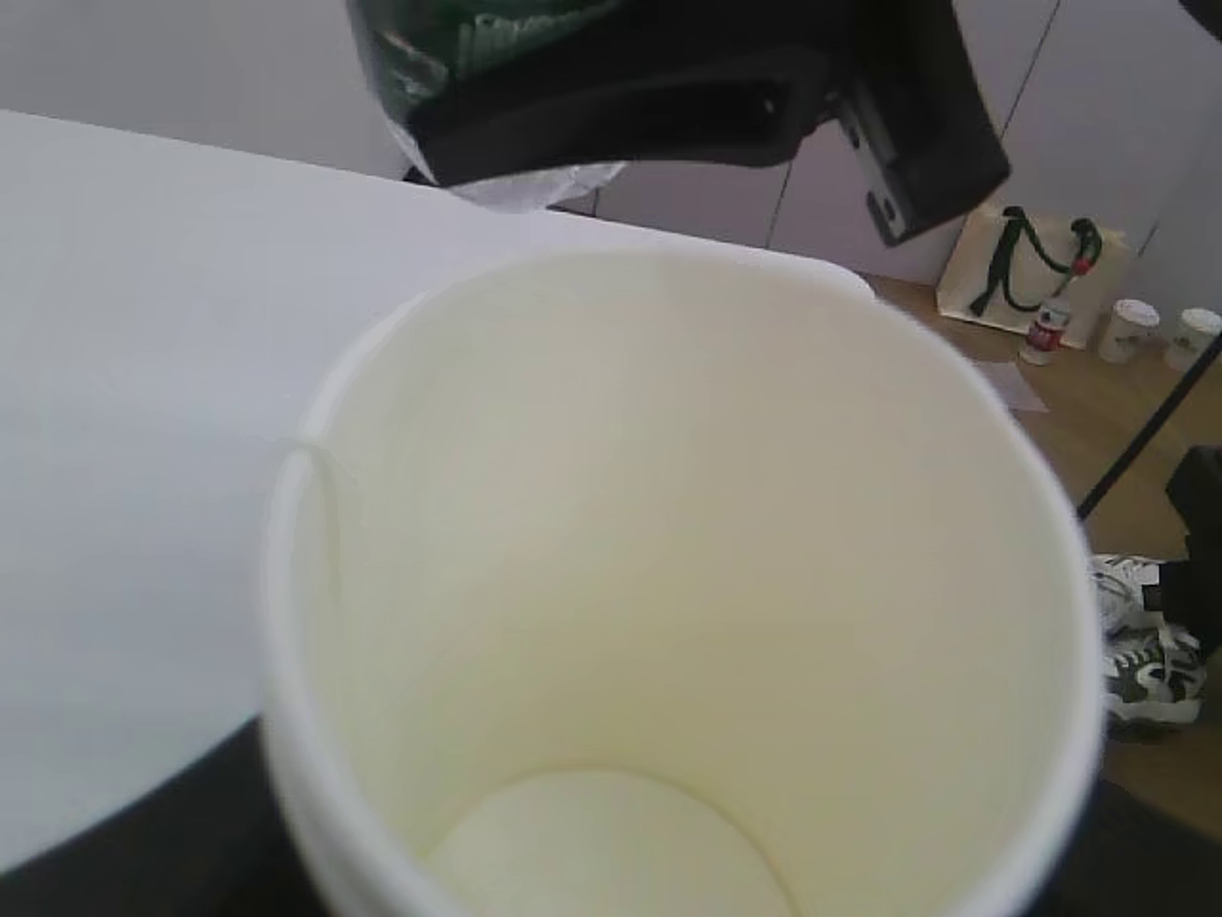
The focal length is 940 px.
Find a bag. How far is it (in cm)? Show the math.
Location: (1012, 258)
Edges: (954, 252), (1111, 290)
Apparent span = sqrt((1111 - 954)^2 + (290 - 252)^2) = 162 px
Physical span ≈ 36.4 cm
Distance = focal length * physical span / apparent span = 940 * 36.4 / 162 = 211.2 cm
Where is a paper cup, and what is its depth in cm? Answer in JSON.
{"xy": [1198, 325], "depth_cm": 212.6}
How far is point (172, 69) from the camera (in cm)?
85.3
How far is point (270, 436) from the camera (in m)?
0.32
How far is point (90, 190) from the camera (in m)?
0.43
